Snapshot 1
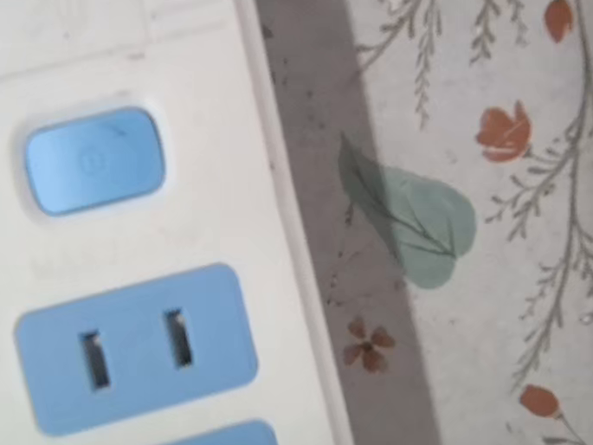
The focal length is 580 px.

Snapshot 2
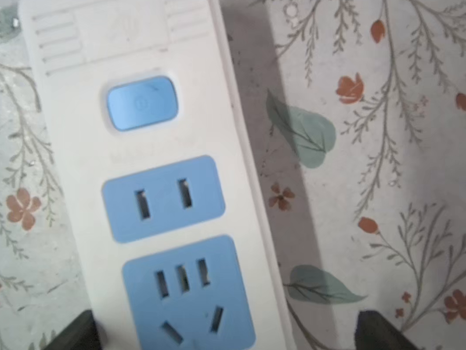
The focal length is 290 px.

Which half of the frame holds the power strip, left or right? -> left
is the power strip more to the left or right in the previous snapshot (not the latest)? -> left
